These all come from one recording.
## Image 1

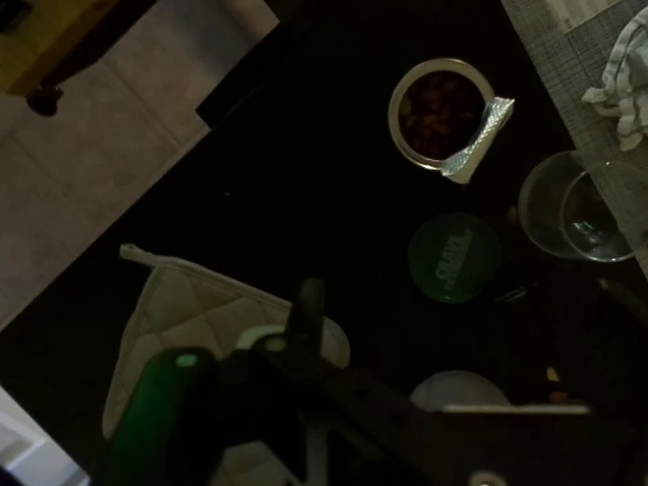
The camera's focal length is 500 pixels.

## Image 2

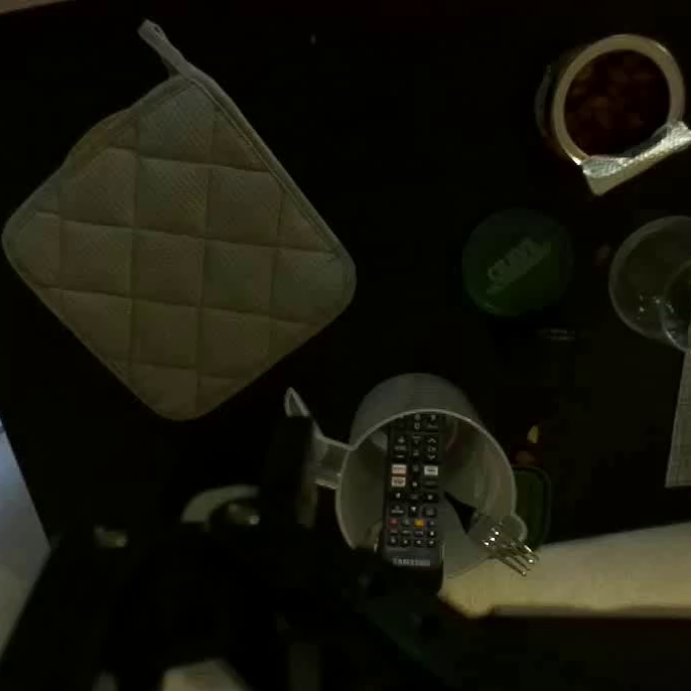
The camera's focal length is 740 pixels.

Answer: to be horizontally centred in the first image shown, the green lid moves left.
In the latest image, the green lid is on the right.
